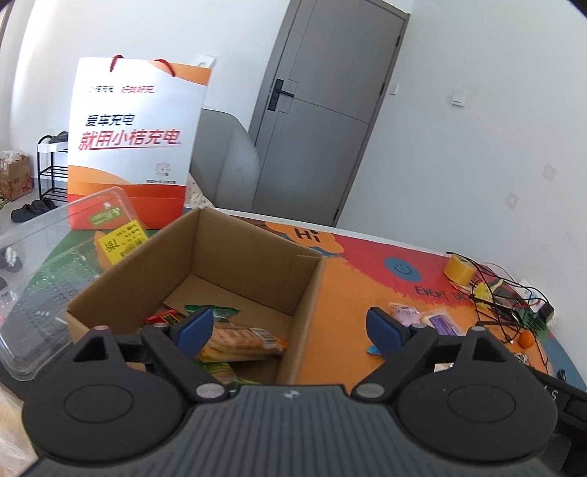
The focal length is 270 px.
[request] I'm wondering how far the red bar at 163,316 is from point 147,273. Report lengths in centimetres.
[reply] Somewhere around 6.0 centimeters.
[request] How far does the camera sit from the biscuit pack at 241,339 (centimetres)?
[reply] I'd say 22.1 centimeters.
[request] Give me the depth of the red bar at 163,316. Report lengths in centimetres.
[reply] The depth is 26.2 centimeters.
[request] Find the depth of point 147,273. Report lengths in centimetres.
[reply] 22.9 centimeters or so.
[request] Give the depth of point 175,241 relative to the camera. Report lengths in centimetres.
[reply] Somewhere near 26.8 centimeters.
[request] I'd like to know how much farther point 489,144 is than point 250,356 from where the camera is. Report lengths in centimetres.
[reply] Just about 66.0 centimeters.
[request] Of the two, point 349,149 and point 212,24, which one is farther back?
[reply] Point 349,149 lies farther out.
